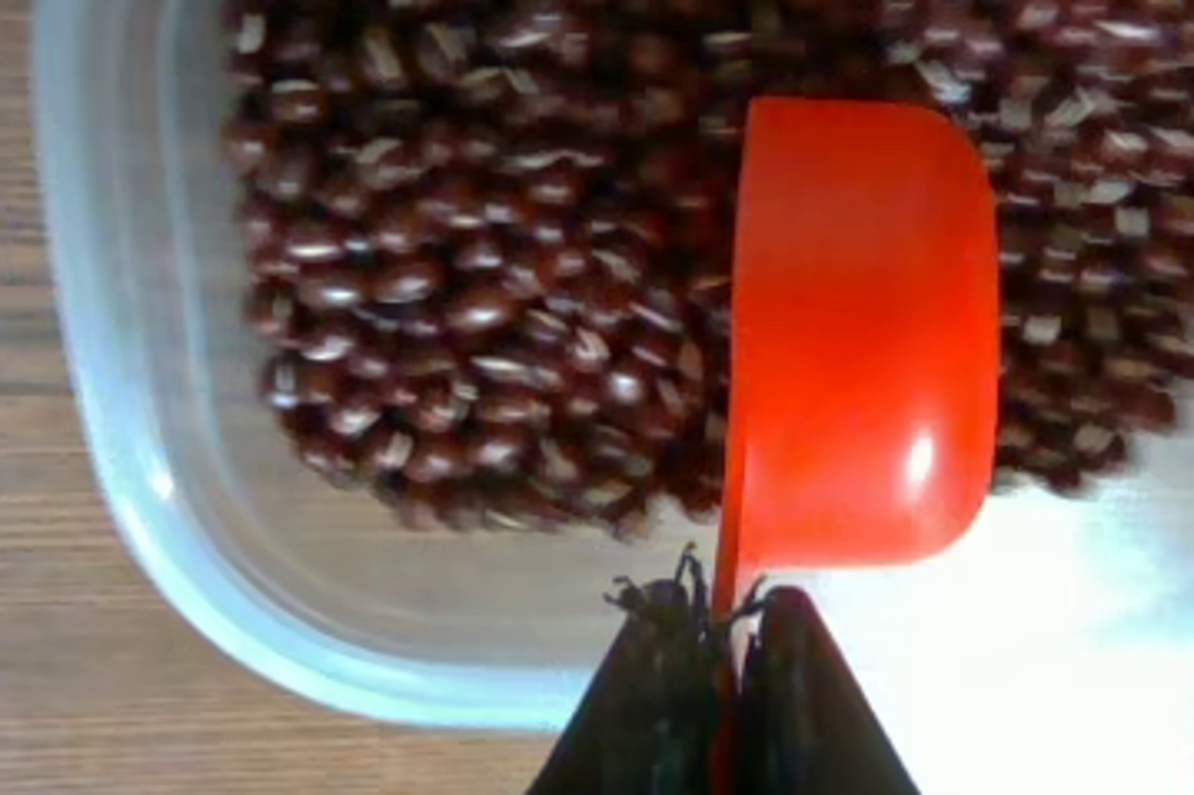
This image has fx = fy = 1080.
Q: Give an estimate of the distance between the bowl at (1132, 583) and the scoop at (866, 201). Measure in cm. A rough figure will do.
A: approx. 15 centimetres
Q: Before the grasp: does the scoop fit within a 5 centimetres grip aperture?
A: yes
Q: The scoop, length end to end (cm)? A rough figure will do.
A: approx. 5 centimetres
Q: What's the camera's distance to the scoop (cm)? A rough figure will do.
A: approx. 12 centimetres
